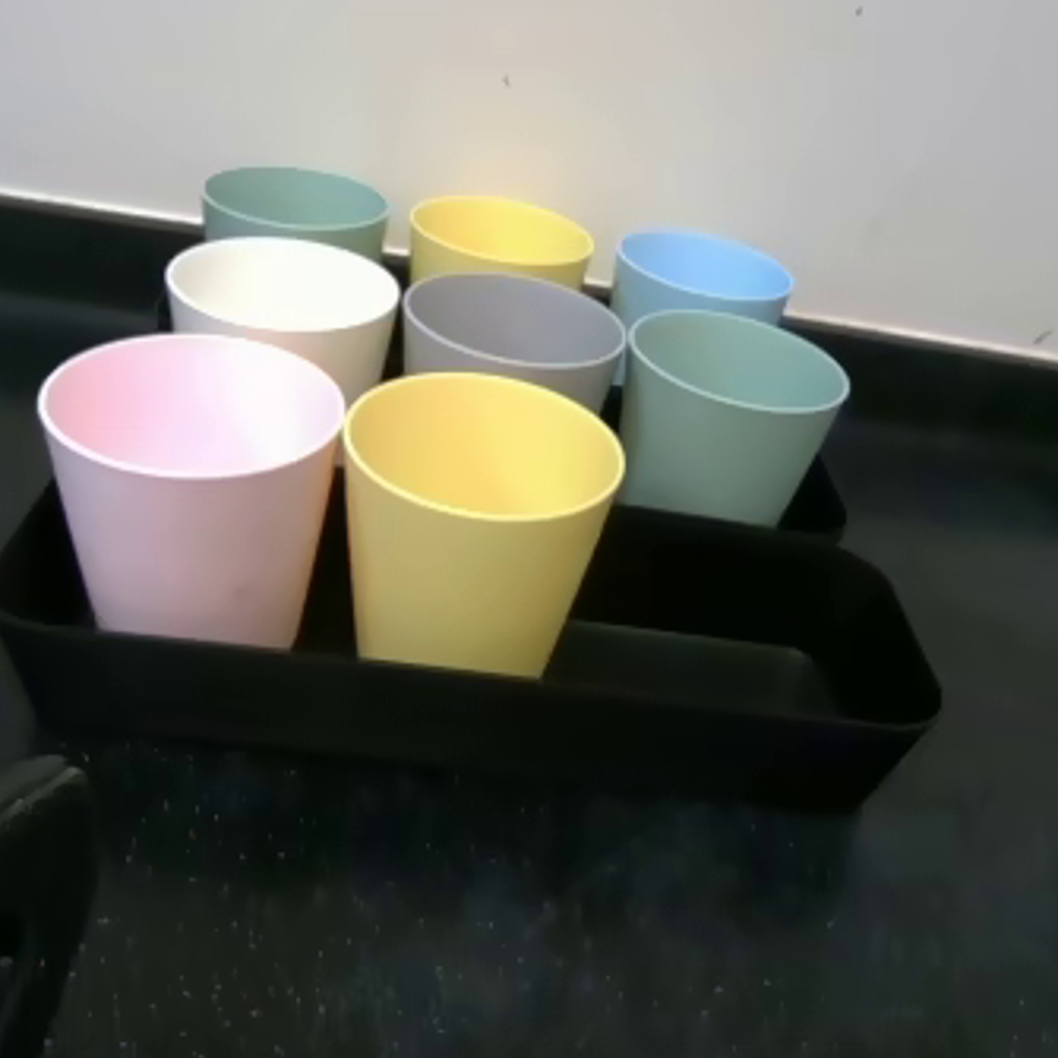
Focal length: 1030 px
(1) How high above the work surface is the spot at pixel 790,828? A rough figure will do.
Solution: About 0 cm.
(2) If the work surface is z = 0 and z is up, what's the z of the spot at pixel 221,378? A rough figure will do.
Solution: About 8 cm.
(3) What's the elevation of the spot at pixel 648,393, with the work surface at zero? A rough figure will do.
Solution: About 8 cm.
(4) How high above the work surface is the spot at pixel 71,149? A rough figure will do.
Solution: About 8 cm.
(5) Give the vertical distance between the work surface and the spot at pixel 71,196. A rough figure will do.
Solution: About 5 cm.
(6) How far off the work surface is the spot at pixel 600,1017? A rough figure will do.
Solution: About 0 cm.
